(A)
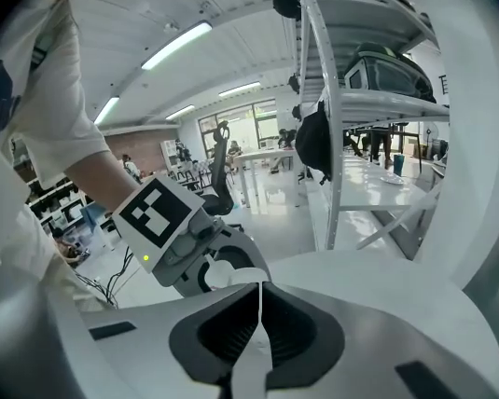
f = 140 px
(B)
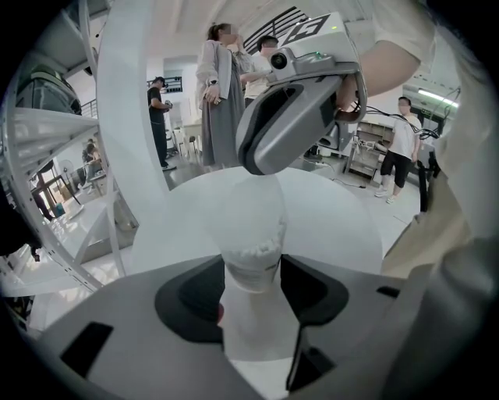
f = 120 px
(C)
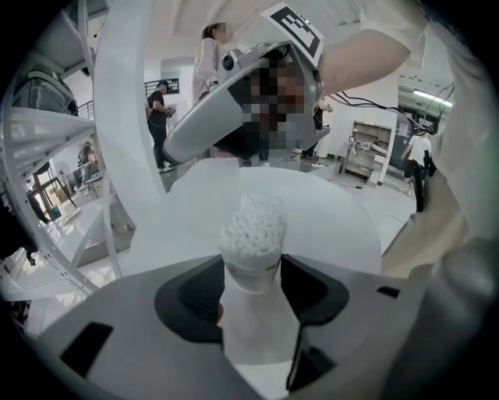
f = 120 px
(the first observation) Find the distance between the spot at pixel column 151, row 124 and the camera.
4.33 m
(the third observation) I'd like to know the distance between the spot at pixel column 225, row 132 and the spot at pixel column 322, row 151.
3.20 m
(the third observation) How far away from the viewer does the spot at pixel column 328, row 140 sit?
2.37 m
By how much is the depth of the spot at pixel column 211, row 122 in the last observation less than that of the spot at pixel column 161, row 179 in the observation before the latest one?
0.52 m
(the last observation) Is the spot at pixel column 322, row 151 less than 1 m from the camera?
nope
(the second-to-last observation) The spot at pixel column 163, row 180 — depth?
0.61 m
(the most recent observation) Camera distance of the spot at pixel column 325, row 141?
2.38 m
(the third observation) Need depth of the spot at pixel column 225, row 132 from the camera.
0.08 m
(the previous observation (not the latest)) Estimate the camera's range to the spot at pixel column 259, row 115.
0.08 m
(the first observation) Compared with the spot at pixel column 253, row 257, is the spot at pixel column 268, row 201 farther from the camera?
yep
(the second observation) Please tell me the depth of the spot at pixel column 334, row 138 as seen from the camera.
0.11 m
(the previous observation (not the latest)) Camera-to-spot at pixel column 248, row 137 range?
0.08 m
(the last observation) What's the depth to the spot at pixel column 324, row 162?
2.22 m
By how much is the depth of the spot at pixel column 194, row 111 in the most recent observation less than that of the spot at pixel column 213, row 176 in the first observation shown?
1.20 m
